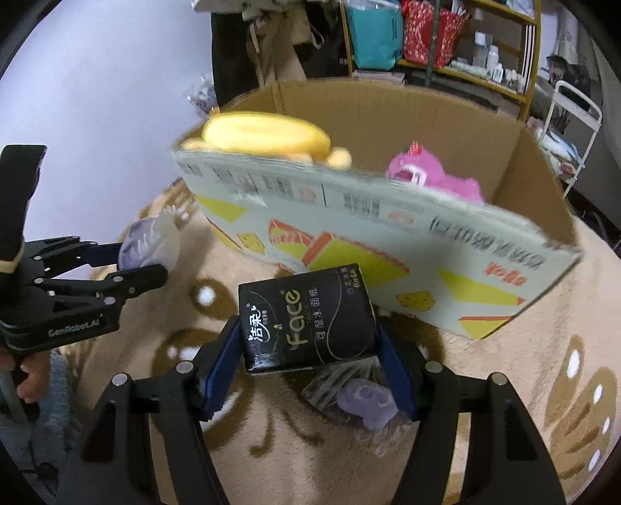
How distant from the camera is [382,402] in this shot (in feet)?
0.423

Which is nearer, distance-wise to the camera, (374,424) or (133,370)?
(374,424)

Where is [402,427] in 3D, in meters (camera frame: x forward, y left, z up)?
(0.124, -0.064, -0.115)

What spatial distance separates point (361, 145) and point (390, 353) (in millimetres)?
200

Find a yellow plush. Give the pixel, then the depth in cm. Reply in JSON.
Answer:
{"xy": [267, 134], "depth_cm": 12.5}

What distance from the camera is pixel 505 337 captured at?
13.8 centimetres

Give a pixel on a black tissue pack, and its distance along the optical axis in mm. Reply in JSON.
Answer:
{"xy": [310, 317], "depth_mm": 109}

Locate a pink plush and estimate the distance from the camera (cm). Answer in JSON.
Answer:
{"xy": [431, 175], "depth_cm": 16.7}

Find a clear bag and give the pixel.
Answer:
(361, 395)

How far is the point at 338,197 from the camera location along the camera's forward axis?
0.321 feet

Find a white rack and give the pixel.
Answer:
[574, 113]

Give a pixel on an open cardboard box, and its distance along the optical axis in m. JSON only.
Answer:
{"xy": [388, 240], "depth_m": 0.105}

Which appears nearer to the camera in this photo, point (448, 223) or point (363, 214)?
point (448, 223)

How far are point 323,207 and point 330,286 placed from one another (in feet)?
0.123

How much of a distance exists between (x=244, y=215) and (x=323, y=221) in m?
0.062

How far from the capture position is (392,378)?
0.083 meters

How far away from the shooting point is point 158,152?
83.8cm

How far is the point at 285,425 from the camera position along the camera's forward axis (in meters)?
0.140

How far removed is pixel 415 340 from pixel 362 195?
0.397 feet

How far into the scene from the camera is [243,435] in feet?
0.455

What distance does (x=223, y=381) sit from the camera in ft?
0.259

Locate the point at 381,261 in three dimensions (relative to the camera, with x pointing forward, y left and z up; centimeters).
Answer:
(12.0, -3.7, -0.2)
